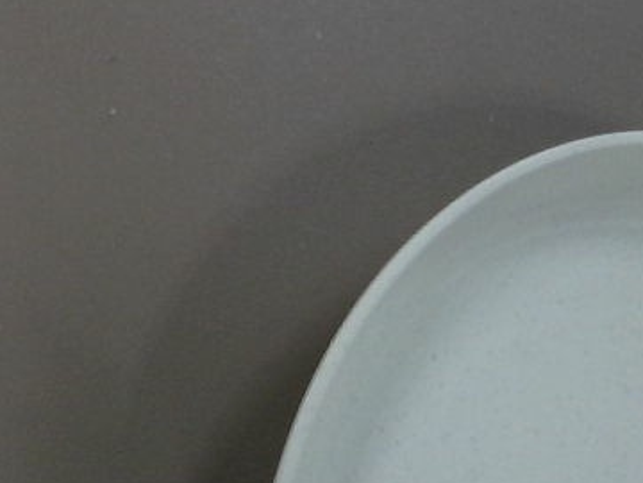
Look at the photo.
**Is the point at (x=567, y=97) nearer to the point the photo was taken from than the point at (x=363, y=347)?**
no

